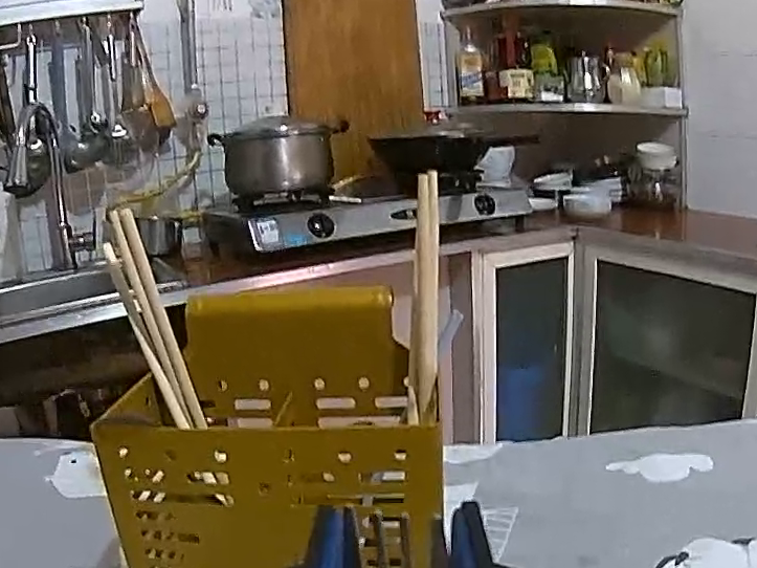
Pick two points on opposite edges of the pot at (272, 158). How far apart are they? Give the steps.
Physical span ~ 16.9 cm
Opposite edges: (276, 117), (285, 195)
Span in pixels = sqrt((285 - 276)**2 + (195 - 117)**2) = 79 px
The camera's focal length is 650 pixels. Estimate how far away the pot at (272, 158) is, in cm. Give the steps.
Depth = focal length * physical span / span in pixels = 650 * 16.9 / 79 = 139.1 cm
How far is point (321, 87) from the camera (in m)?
1.701
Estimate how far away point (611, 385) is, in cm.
160.5
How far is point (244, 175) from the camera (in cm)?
134.3
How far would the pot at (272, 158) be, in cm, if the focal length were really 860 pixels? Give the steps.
Depth = focal length * physical span / span in pixels = 860 * 16.9 / 79 = 184.0 cm
